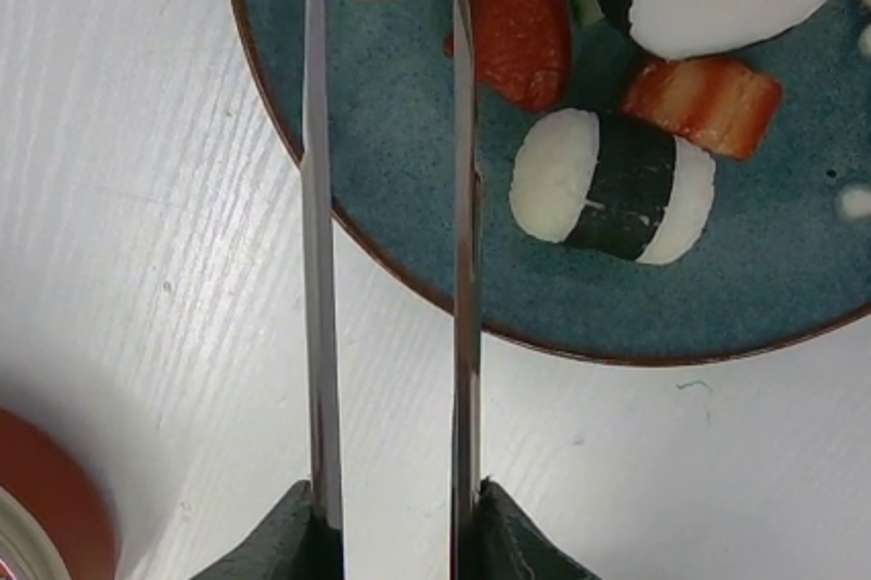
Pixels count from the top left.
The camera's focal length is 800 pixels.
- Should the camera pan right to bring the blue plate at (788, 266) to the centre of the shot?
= yes
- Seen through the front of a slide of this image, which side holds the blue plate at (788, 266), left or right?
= right
